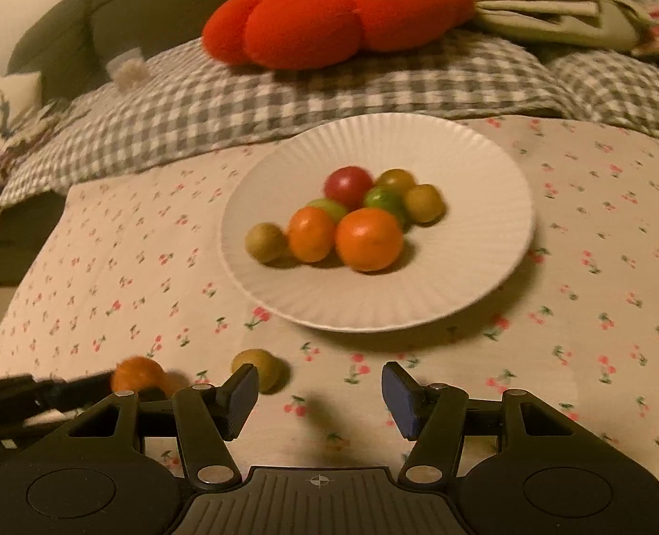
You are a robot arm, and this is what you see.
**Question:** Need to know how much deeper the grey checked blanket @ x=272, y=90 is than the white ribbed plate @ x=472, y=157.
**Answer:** Around 12.1 centimetres

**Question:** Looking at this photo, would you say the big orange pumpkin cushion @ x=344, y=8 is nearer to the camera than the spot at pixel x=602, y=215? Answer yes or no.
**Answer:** No

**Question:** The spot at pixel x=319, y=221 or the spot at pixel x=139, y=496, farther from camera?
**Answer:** The spot at pixel x=319, y=221

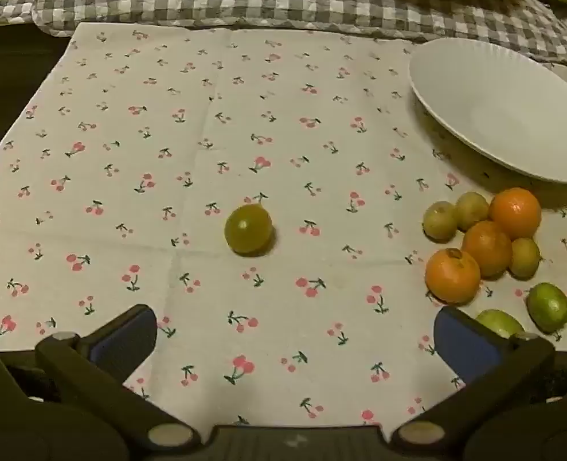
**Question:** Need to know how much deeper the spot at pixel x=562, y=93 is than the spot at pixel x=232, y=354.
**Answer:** Around 13.5 centimetres

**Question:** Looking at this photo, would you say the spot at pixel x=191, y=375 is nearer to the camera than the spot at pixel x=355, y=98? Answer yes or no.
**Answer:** Yes

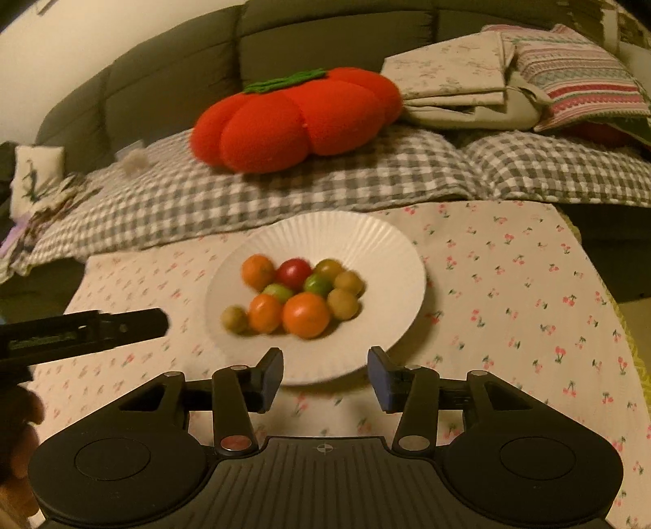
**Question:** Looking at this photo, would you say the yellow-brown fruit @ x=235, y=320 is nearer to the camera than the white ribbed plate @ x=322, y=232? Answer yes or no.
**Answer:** Yes

